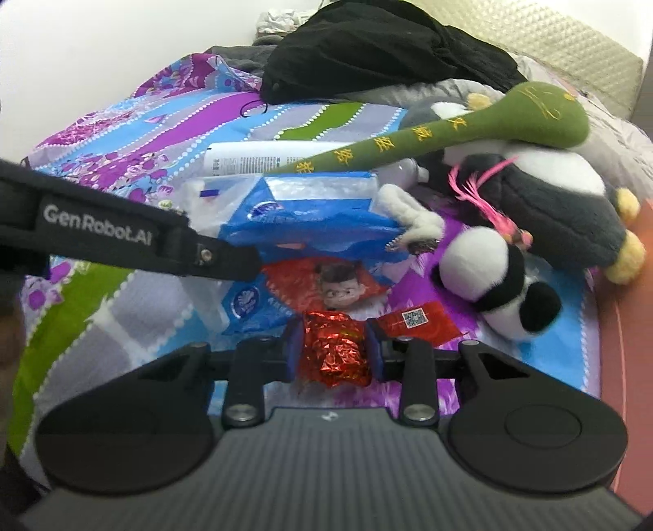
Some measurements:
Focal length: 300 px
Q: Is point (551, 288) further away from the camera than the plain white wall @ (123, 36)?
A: No.
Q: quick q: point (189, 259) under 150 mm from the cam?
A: Yes.
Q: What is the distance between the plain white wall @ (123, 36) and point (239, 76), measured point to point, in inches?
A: ~32.9 in.
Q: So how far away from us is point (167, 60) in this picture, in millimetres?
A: ~1062 mm.
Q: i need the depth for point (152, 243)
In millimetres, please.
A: ~79 mm.
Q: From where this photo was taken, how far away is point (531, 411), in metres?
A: ~0.048 m.
